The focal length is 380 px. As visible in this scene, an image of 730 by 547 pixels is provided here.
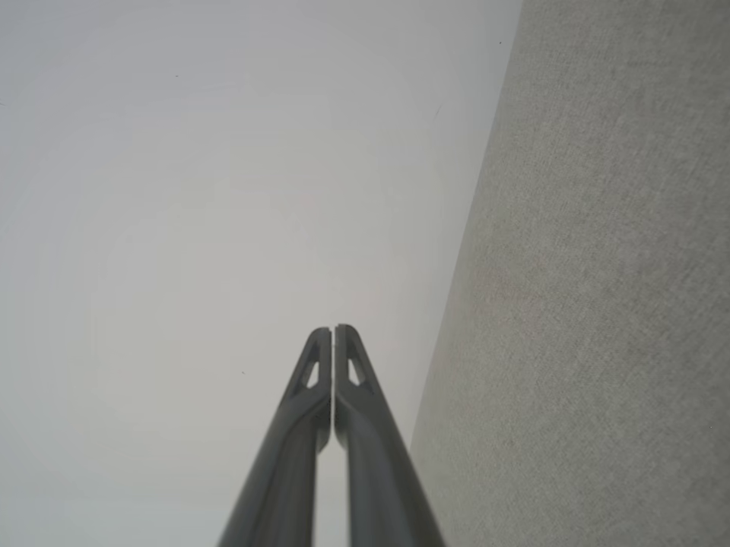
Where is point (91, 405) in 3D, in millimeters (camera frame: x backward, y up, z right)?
(-689, -263, -540)

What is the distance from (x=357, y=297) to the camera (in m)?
0.66

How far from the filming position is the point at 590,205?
0.692ft

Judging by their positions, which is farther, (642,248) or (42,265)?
(42,265)

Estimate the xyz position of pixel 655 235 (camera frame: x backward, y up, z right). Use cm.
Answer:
(-17.0, 1.6, 12.3)

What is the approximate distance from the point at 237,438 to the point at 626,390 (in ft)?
2.33

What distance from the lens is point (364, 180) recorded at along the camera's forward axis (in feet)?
1.87

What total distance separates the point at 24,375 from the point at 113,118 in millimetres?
518

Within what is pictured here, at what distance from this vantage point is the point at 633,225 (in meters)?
0.18

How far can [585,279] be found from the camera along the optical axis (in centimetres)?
21.2

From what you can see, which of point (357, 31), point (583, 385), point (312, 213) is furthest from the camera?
point (312, 213)

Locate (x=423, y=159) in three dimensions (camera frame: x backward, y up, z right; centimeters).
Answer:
(-56.3, 16.7, 8.5)

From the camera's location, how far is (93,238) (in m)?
0.54

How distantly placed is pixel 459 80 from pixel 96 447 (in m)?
0.96

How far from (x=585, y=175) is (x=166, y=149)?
51.0cm

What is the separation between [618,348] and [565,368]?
0.134 ft

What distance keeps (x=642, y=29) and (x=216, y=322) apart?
62.3cm

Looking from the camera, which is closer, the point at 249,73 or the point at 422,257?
the point at 249,73

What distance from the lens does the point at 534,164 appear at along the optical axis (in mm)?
270

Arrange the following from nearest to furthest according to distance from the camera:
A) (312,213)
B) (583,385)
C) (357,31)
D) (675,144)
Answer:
(675,144), (583,385), (357,31), (312,213)

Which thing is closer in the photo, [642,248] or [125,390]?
[642,248]

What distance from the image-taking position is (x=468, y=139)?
552 millimetres

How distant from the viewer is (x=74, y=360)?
63.6 cm
